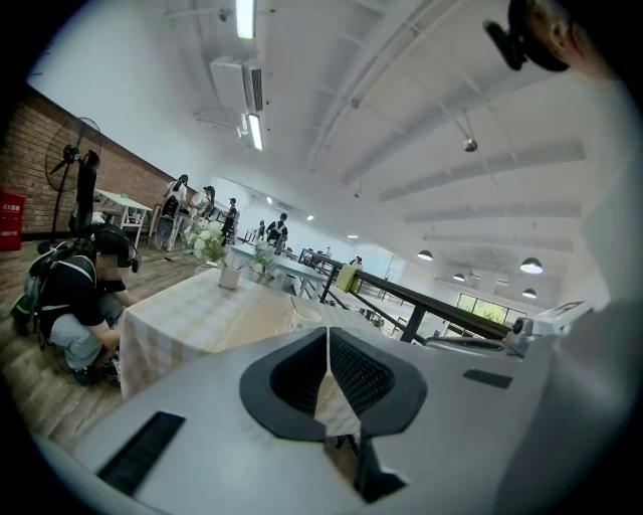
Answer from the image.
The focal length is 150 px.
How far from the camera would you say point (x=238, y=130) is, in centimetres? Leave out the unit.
227.2
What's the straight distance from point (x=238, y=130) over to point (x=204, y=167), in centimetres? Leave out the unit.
179.3
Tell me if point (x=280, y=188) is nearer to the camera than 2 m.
no
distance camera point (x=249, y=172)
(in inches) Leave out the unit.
154.9
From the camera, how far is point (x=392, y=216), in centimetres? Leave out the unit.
508.5
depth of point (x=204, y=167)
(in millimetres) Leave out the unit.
3164
